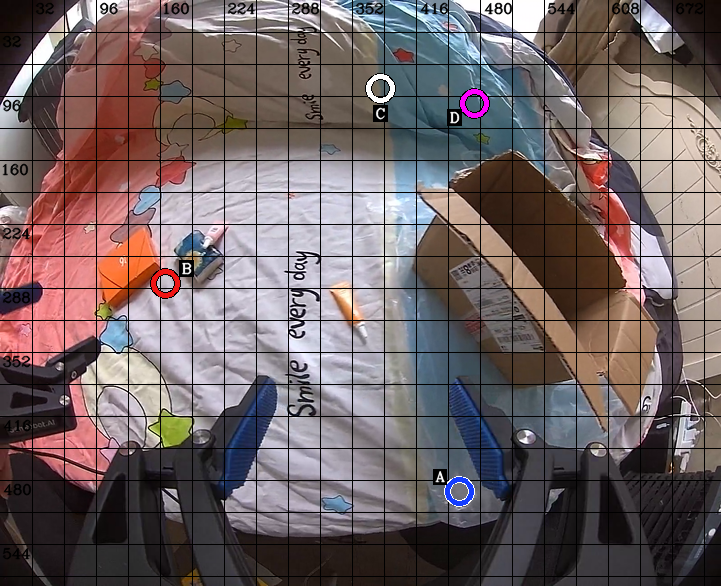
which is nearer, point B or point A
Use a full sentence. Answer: Looking at point B and point A, what sits nearer the lens is point A.
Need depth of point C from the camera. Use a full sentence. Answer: The camera depth at point C is 36.0 cm.
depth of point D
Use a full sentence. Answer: Looking through the camera, point D is about 37.2 cm away.
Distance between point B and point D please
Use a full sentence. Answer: In the real scene, point B and point D are separated by 58.4 cm, point to point.
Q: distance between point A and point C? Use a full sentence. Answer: The straight-line distance between point A and point C is 58.4 cm.
